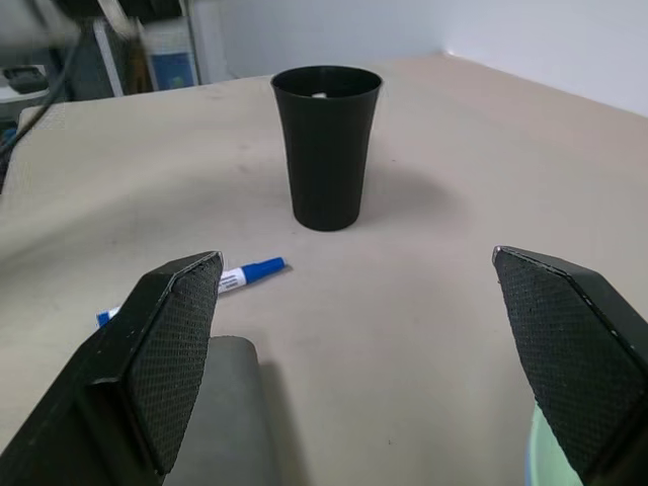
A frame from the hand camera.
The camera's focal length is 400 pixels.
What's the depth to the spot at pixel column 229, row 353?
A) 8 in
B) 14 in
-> A
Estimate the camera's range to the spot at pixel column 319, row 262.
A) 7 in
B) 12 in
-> B
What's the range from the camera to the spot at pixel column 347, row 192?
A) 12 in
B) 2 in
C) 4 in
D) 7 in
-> A
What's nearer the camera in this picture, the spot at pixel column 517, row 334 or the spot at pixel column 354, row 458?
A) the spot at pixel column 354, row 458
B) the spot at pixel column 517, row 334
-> B
